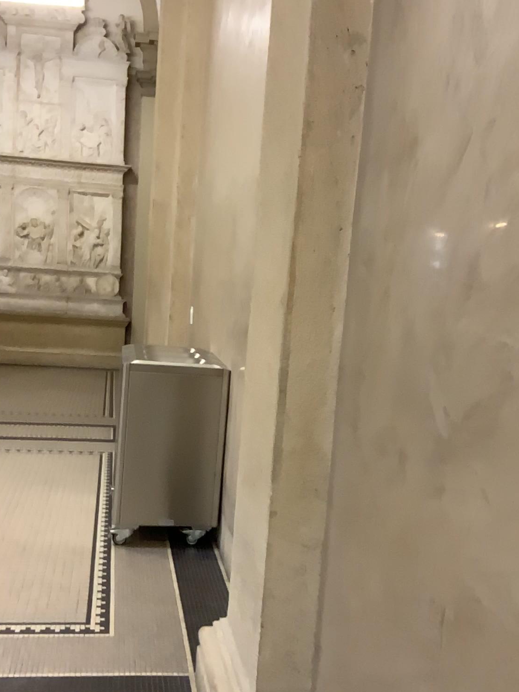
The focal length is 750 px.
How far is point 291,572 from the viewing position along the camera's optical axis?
215 centimetres

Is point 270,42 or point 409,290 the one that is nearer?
point 409,290

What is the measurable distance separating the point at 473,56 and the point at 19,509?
3.80 meters

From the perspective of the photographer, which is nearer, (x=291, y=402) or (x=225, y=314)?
(x=291, y=402)

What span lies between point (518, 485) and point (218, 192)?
3395 millimetres

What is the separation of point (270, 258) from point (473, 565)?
1.15 meters

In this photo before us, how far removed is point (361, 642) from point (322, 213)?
3.64ft

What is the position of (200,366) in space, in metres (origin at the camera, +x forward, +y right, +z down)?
(3.92, -0.31, 0.11)

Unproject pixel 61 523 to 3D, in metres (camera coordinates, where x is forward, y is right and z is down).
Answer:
(4.22, -1.13, 1.02)

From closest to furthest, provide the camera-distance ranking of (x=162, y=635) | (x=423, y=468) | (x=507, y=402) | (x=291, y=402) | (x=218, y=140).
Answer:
(x=507, y=402) → (x=423, y=468) → (x=291, y=402) → (x=162, y=635) → (x=218, y=140)

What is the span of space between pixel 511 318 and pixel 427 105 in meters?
0.61

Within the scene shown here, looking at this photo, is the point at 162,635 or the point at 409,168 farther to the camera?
the point at 162,635

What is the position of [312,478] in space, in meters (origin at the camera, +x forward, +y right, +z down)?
(2.14, 0.15, 0.38)

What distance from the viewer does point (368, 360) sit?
191 cm

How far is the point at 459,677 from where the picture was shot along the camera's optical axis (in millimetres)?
1325

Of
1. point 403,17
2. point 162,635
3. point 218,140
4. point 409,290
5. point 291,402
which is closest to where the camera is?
point 409,290

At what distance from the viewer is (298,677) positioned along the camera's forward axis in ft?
7.13

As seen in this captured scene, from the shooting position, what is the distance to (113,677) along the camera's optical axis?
271cm

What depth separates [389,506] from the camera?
5.58 ft

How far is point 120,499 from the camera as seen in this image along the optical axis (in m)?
3.96

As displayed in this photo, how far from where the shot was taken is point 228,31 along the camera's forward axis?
438 centimetres

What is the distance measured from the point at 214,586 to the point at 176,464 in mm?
767

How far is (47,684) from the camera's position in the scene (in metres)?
2.63
